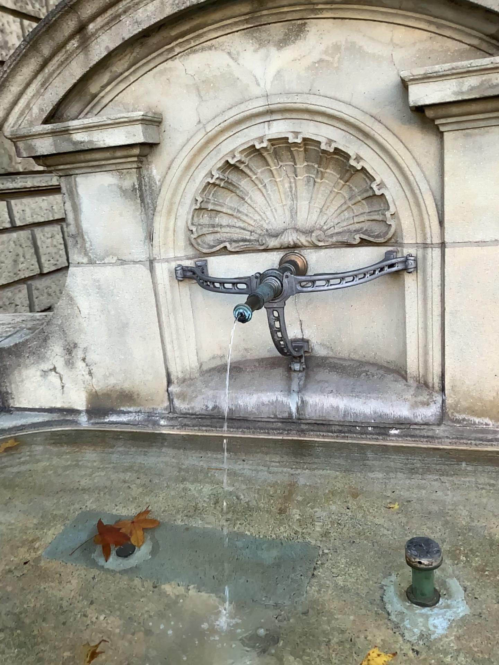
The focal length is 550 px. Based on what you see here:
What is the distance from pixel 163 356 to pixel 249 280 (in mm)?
461

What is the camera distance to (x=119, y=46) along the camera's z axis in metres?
1.59

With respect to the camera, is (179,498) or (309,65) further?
(179,498)

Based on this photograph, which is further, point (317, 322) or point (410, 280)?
point (317, 322)

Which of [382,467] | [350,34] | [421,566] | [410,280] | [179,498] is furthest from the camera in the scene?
[179,498]

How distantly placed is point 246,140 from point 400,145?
445mm

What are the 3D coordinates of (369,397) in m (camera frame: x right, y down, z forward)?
(0.38, 0.23, 1.75)

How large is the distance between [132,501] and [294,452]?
0.63 metres

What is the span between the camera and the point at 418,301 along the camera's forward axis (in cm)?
164

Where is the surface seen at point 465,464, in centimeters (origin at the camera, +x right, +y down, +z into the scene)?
(67, 44, 172)

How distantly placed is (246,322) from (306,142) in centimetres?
64

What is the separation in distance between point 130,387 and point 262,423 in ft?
1.64

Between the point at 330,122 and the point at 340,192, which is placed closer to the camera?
the point at 330,122

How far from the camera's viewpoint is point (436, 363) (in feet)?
5.44

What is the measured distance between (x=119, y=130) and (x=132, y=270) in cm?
45

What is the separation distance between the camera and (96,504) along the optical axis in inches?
80.6

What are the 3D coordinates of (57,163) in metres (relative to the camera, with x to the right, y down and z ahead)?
(-0.61, -0.52, 1.76)

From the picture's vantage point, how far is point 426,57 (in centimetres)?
144

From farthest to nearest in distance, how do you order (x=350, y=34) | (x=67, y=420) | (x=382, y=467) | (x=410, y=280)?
(x=67, y=420), (x=382, y=467), (x=410, y=280), (x=350, y=34)

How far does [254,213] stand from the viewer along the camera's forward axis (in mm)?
1820

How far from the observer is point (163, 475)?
6.63 feet

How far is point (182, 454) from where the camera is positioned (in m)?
2.00

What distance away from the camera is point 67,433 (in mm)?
2127
